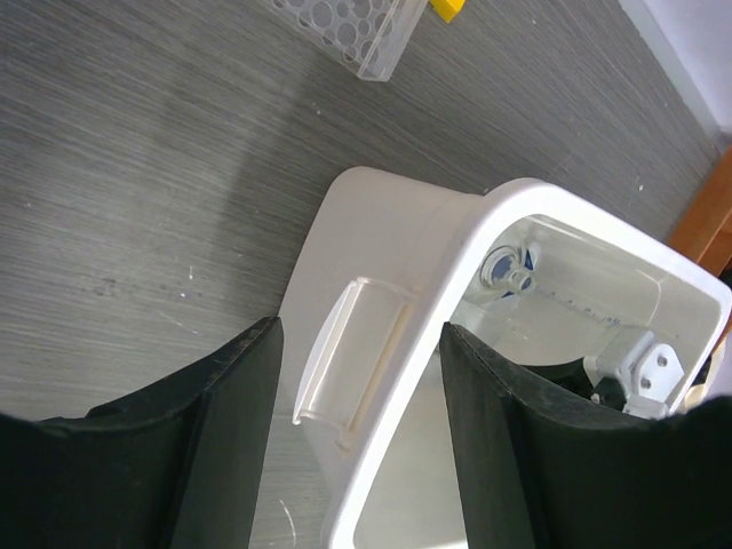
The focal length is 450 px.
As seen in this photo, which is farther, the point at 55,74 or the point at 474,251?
the point at 55,74

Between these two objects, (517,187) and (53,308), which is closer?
(517,187)

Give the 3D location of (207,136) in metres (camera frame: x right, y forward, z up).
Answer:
(-0.102, 0.287, 0.090)

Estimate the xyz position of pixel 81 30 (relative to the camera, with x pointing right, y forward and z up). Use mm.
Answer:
(-152, 236, 131)

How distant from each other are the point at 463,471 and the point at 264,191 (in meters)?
0.252

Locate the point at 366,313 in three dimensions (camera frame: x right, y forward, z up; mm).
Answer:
(0, 225, -19)

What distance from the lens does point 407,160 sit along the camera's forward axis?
0.368 meters

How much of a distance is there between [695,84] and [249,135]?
0.536 m

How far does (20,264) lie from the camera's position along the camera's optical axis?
10.36 inches

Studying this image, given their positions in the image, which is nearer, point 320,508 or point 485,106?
point 485,106

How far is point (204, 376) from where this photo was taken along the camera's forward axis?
3.68 inches

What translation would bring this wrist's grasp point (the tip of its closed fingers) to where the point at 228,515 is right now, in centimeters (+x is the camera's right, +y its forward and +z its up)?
(-2.7, -5.7, -3.3)

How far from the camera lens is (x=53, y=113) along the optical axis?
244mm

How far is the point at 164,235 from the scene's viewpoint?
0.974ft

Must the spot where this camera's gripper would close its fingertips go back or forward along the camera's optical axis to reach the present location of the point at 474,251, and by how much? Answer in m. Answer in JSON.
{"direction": "forward", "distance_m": 0.041}

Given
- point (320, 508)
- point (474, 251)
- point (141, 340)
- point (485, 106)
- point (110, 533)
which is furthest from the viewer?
point (320, 508)

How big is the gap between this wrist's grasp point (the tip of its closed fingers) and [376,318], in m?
0.076

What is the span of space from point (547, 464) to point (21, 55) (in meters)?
0.297

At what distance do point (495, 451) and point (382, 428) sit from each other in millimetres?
126

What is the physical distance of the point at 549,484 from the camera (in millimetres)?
62

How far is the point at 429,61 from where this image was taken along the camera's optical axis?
13.50 inches

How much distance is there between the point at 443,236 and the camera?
220 millimetres

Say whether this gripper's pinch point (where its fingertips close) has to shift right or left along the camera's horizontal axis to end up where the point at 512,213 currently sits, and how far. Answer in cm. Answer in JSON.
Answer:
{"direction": "right", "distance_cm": 6.6}

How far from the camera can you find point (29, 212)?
0.255 metres

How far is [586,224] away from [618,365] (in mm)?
87

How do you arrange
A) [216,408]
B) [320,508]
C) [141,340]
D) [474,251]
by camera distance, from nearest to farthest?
[216,408], [474,251], [141,340], [320,508]

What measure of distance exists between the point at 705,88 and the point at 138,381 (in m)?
0.676
